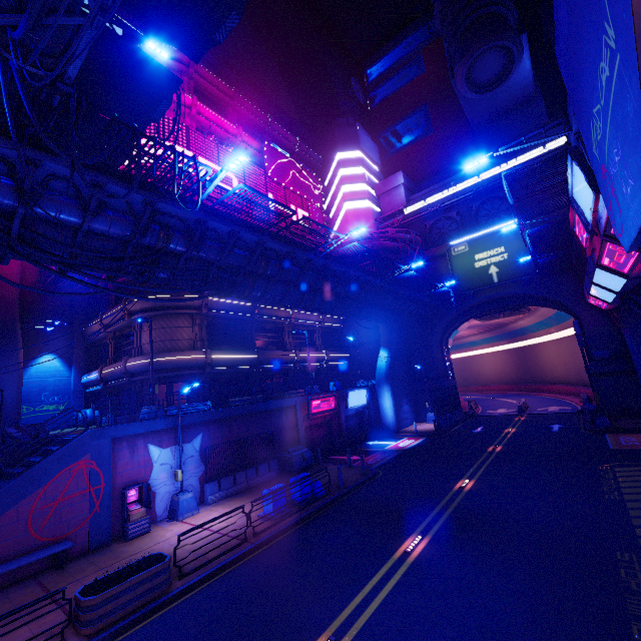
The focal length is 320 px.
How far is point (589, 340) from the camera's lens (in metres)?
27.3

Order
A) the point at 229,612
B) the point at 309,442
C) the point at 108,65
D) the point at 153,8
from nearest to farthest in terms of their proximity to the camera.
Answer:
the point at 229,612 < the point at 153,8 < the point at 108,65 < the point at 309,442

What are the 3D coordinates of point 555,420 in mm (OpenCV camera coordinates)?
(20496, 8697, 27969)

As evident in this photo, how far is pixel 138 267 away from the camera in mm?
12062

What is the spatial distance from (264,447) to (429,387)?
2065cm

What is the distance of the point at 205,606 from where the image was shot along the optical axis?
8.73m

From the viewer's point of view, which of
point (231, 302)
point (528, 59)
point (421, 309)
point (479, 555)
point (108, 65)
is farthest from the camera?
point (528, 59)

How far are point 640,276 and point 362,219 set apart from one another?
30894 millimetres

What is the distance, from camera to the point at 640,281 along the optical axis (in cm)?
2502

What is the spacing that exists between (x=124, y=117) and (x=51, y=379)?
2416 cm

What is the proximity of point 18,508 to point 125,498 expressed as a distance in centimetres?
339

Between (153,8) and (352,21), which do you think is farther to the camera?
(352,21)

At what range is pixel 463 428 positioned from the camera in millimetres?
29656

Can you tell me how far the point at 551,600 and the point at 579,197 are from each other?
1194 cm

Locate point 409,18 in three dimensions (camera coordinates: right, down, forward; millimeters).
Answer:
(15971, -54411, 57750)

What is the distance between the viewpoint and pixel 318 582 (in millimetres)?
9164

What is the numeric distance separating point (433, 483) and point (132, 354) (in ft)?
74.0

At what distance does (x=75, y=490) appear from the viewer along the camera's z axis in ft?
42.1

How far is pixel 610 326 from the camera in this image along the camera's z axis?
2652cm

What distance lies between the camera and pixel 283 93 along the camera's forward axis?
69.5m

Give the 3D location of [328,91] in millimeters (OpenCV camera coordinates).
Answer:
(1260, -38403, 53781)

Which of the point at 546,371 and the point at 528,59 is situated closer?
the point at 528,59

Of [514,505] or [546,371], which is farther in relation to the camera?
[546,371]
